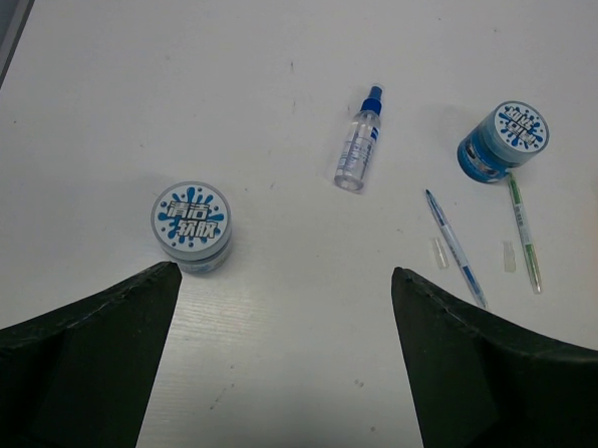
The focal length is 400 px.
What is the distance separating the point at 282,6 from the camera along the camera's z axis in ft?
1.629

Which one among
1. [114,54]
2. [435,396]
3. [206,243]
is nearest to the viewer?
[435,396]

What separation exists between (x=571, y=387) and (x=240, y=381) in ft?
1.091

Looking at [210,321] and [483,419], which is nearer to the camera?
[483,419]

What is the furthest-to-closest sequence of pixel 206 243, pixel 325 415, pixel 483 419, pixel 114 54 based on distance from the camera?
1. pixel 114 54
2. pixel 325 415
3. pixel 206 243
4. pixel 483 419

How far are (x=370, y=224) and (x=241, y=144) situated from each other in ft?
0.531

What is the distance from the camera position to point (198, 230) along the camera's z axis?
31.6cm

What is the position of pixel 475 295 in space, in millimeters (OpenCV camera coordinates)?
(183, 74, 406)

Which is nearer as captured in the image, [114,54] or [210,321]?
[210,321]

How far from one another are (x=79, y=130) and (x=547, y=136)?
480 millimetres

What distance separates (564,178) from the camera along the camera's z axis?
0.475 meters

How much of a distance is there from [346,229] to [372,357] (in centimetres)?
12.9

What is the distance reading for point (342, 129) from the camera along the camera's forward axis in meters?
0.450

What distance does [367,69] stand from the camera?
484 millimetres

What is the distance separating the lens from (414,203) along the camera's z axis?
1.420ft

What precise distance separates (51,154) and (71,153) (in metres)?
0.019

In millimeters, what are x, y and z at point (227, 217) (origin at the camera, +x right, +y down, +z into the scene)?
(-59, -5, 324)

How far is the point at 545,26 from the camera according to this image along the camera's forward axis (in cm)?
55.8

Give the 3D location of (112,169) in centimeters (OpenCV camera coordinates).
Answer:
(-18.6, -5.4, 39.4)

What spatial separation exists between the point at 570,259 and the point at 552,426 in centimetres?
46.7

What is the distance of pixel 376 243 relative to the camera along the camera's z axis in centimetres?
41.1

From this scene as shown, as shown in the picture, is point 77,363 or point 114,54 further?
point 114,54

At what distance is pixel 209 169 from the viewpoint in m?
0.409
